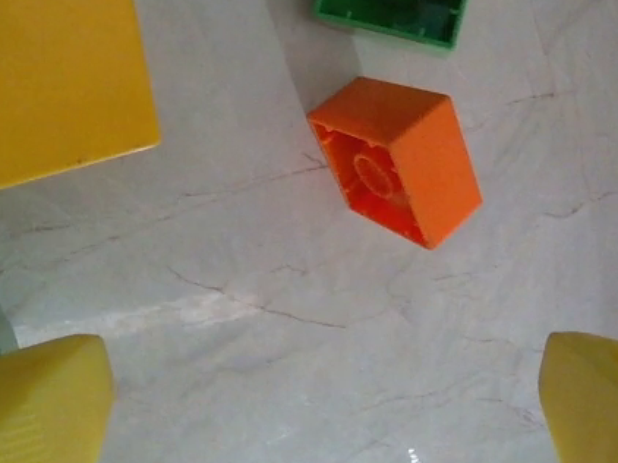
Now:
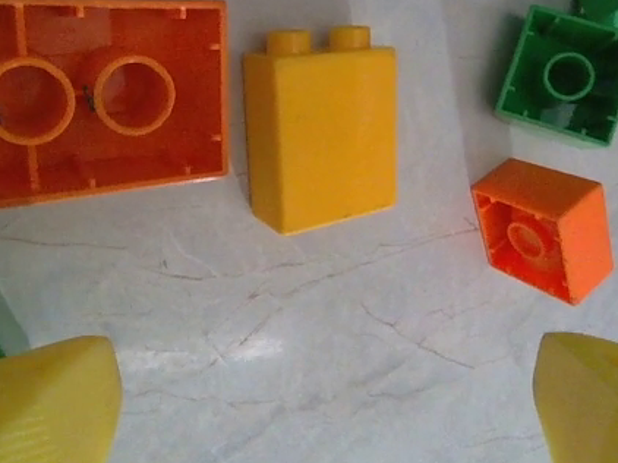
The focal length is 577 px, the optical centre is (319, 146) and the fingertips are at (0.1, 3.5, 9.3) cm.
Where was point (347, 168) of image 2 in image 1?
[64, 96]
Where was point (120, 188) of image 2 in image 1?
out of view
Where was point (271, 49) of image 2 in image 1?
out of view
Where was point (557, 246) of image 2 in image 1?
[397, 179]
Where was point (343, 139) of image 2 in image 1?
[47, 57]
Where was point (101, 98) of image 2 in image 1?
out of view
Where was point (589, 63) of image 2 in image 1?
out of view
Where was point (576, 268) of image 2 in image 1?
[424, 204]
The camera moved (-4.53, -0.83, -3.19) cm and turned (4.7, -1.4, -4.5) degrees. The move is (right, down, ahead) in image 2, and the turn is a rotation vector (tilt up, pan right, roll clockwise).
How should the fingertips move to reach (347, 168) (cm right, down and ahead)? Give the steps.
Same point in image 1: (64, 96)
Lens distortion: small
Corrected for the turn = (64, 96) rotated by (-4.7, 1.4, 4.5) degrees = (85, 125)
Disparity in x = 85 - 347 = -262 px
Pixels from centre = 85 - 319 = -234 px
Depth = (focal length * move right - pixels from centre * move ahead) / disparity = (577 * (-4.53) - (-234) * (-3.19)) / (-262) = (-2613.81 - 746.46) / (-262) = -3360.27 / (-262) = 12.8 cm
Right of the camera = (x - centre x) * depth / focal length = (347 - 319) * 12.8 / 577 = 0.6 cm
Down from the camera = (y - centre y) * depth / focal length = (168 - 146) * 12.8 / 577 = 0.5 cm
From the fingertips = (right, down, depth) - fingertips = (0.6, 0.5, 12.8) - (0.1, 3.5, 9.3) = (0.5, -3.0, 3.5) cm
If I closed now, would that point be between the fingertips? no
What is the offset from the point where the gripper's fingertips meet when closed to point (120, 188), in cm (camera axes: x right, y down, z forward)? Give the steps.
Same point in image 1: out of view, so can't triangulate
Depth by eye: about 9.5 cm
Right of the camera = (x - centre x) * depth / focal length = (120 - 319) * 9.5 / 577 = -3.3 cm
Down from the camera = (y - centre y) * depth / focal length = (188 - 146) * 9.5 / 577 = 0.7 cm
From the fingertips = (right, down, depth) - fingertips = (-3.3, 0.7, 9.5) - (0.1, 3.5, 9.3) = (-3.4, -2.8, 0.2) cm
If I closed now, would that point be between the fingertips? no
